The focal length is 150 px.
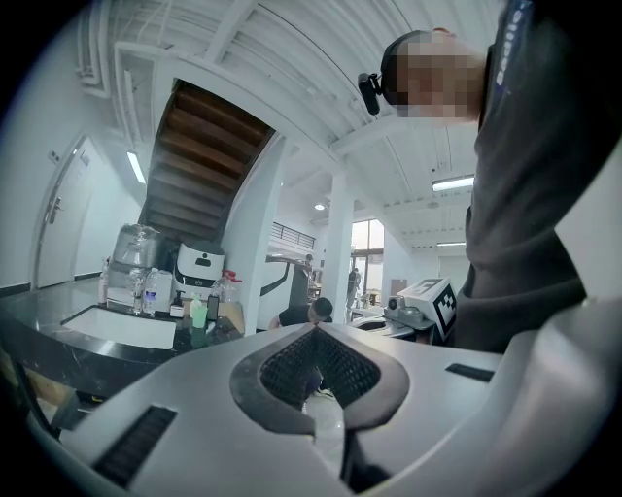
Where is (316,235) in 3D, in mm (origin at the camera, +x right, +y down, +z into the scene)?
(128, -419, 4430)

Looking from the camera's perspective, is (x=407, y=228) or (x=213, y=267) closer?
(x=213, y=267)

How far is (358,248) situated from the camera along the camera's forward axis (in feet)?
17.178

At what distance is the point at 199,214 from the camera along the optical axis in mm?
2013

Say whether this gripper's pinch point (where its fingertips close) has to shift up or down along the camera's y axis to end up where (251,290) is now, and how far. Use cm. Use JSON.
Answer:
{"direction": "down", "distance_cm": 28.7}

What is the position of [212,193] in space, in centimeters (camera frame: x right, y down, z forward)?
(-145.5, -81.3, 182.8)

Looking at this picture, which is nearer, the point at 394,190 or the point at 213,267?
the point at 213,267

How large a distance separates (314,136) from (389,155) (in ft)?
3.574

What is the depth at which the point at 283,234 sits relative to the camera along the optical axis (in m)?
4.010

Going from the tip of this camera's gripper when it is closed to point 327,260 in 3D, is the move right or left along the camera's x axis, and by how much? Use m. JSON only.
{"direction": "right", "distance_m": 0.168}

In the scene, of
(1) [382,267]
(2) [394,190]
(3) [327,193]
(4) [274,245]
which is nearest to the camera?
(2) [394,190]

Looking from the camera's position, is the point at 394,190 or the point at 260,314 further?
the point at 394,190

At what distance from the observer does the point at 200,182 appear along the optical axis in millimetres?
1681

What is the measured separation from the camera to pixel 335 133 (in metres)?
1.548

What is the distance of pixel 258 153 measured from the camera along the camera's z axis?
1624 mm

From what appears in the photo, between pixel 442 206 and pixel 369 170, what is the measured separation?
5.238 ft

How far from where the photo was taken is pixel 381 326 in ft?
0.611

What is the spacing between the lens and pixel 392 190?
96.49 inches

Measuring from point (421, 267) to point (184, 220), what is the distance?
22.541 feet

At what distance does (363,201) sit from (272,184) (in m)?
1.732

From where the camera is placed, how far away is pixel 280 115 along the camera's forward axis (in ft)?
3.705

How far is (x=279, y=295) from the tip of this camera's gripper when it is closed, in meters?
1.565

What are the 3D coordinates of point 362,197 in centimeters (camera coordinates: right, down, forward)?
(83.8, -87.1, 232.3)

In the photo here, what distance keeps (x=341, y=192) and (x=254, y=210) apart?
1.097 m

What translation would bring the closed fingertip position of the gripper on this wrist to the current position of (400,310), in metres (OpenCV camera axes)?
(0.120, 0.035, 0.074)

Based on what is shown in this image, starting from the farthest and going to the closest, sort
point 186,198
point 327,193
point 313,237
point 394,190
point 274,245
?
point 313,237, point 274,245, point 327,193, point 394,190, point 186,198

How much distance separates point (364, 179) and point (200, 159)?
246.0cm
